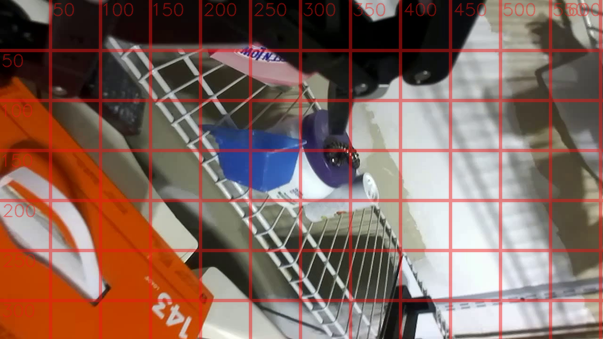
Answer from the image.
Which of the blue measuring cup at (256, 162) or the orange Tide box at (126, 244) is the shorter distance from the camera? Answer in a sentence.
Between the blue measuring cup at (256, 162) and the orange Tide box at (126, 244), the one closer to the camera is the orange Tide box.

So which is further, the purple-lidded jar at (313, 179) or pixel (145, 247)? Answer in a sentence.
Between the purple-lidded jar at (313, 179) and pixel (145, 247), the object deeper in the scene is the purple-lidded jar at (313, 179).

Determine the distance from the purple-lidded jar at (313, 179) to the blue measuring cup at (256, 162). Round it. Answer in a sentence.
Measured in 3D, the distance from the purple-lidded jar at (313, 179) to the blue measuring cup at (256, 162) is 7 cm.

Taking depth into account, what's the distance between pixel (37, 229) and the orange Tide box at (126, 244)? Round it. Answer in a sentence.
Taking depth into account, pixel (37, 229) and the orange Tide box at (126, 244) are 6 cm apart.

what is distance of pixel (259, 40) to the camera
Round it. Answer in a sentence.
From where the picture was taken, pixel (259, 40) is about 9 cm away.

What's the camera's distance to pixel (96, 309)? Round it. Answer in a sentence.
The z-distance from the camera to pixel (96, 309) is 23 cm.

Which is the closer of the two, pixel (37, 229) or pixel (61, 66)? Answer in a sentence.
In the comparison between pixel (37, 229) and pixel (61, 66), the closer to the camera is pixel (61, 66).

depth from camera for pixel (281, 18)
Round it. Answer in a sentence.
Relative to the camera, pixel (281, 18) sits at a depth of 8 cm.

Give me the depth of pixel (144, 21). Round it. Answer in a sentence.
From the viewpoint of this photo, pixel (144, 21) is 9 cm away.

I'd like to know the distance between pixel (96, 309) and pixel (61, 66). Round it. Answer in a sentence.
The actual distance between pixel (96, 309) and pixel (61, 66) is close to 20 cm.

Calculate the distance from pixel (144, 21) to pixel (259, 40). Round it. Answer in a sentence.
A straight line from pixel (144, 21) to pixel (259, 40) would be 3 cm long.

